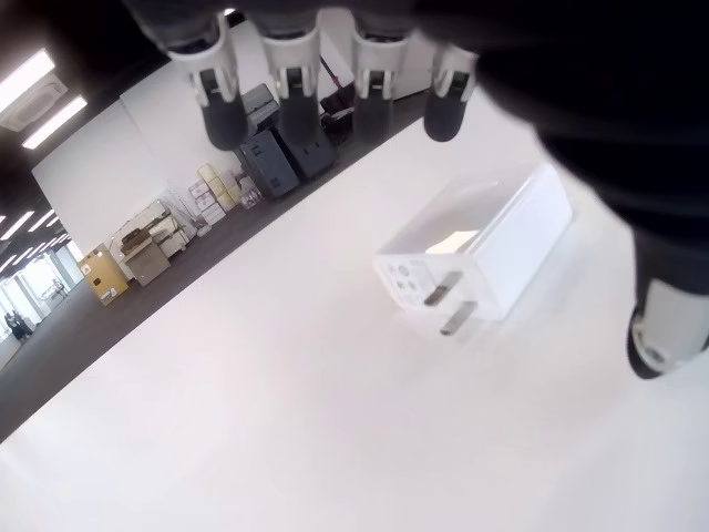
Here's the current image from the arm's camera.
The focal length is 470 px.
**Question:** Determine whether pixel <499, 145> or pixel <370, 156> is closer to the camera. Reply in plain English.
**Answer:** Looking at pixel <499, 145> and pixel <370, 156>, the camera sits closer to pixel <499, 145>.

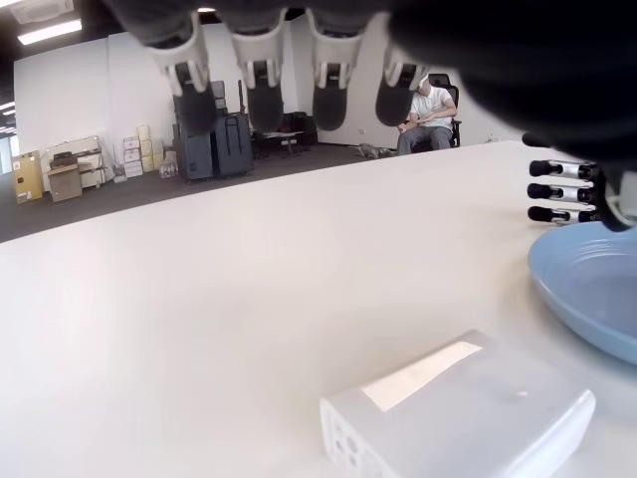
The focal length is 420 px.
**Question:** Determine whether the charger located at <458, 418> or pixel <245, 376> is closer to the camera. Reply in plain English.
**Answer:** Looking at the charger located at <458, 418> and pixel <245, 376>, the camera sits closer to the charger located at <458, 418>.

